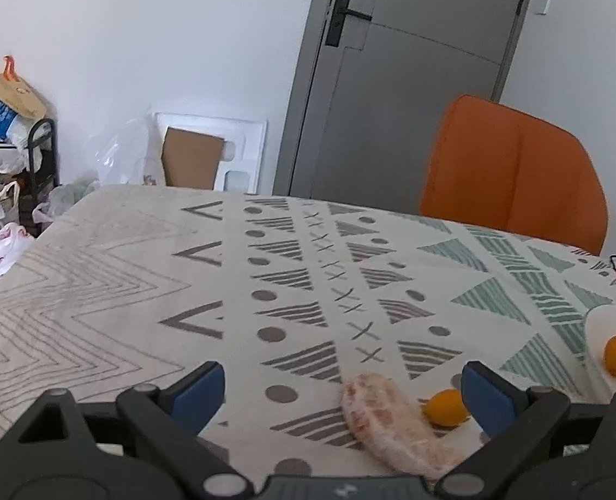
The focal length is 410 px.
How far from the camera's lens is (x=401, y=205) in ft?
5.812

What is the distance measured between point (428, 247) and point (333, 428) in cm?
25.9

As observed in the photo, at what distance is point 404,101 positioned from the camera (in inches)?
61.31

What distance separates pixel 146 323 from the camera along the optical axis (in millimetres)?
248

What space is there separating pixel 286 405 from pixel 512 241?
40.0cm

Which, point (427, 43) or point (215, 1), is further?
point (427, 43)

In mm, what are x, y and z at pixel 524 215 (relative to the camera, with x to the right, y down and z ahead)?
(451, -77, 766)

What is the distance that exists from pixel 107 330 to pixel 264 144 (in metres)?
1.453

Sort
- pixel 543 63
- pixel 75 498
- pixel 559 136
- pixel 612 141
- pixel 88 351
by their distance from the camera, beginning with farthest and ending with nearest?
pixel 543 63 > pixel 612 141 > pixel 559 136 > pixel 88 351 > pixel 75 498

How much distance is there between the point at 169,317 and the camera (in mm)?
257

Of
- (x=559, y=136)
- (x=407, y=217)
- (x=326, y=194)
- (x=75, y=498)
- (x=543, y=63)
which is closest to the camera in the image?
(x=75, y=498)

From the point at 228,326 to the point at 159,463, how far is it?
0.631ft

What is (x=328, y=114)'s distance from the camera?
156.2cm

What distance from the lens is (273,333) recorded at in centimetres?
26.1

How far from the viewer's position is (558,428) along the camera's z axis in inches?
2.90

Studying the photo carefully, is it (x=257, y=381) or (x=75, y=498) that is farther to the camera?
(x=257, y=381)

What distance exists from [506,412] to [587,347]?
216 millimetres

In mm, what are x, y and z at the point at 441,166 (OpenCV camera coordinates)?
(224, -145, 653)

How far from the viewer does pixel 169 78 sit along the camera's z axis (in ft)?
4.696

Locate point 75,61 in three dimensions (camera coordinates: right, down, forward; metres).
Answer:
(-0.960, -0.771, 1.326)

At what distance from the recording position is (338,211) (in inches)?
17.82

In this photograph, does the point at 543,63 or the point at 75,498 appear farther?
the point at 543,63

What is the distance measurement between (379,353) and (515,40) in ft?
5.688
